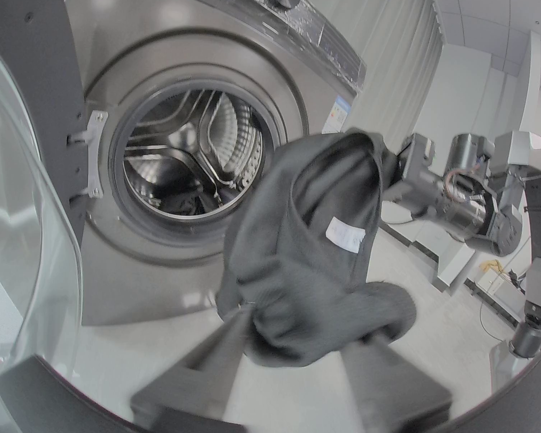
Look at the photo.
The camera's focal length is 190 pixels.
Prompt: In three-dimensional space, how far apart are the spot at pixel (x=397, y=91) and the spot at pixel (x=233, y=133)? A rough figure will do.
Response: 1.69 meters.

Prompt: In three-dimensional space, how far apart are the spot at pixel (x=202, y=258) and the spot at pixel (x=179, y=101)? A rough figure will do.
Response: 0.43 meters.

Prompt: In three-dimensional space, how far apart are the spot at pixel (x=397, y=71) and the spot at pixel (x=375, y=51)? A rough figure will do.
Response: 0.43 meters.

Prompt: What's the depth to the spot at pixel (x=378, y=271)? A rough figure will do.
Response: 1.21 meters.

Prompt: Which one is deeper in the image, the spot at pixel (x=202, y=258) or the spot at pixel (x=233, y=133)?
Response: The spot at pixel (x=233, y=133).

